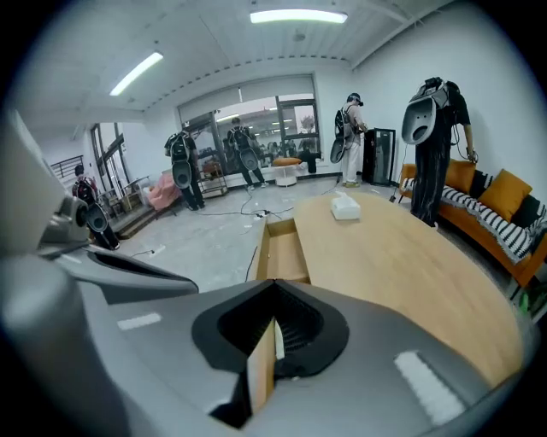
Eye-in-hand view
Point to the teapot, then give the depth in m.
The camera can't see the teapot from here.
Locate the open drawer and estimate the distance from the camera (m).
(281,248), 0.5 m
Distance between the surface at (327,168) and the surface at (247,201) please
A rough figure will do. Tell me briefly.
About 2.1 m.
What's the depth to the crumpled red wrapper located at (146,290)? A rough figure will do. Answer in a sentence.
I can't spot any crumpled red wrapper.
hey which is further back, the surface at (344,171) or the surface at (241,233)
Tell me briefly.
Looks like the surface at (344,171).
